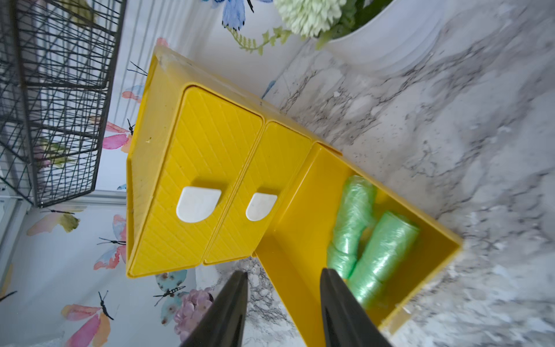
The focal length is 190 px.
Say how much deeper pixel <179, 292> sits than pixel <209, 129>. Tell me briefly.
Just about 44 centimetres.

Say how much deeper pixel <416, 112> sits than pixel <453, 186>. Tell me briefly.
Just about 3 centimetres.

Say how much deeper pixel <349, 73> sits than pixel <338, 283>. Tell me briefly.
Just about 23 centimetres.

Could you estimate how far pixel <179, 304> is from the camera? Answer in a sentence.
The camera is 58 centimetres from pixel <179, 304>.

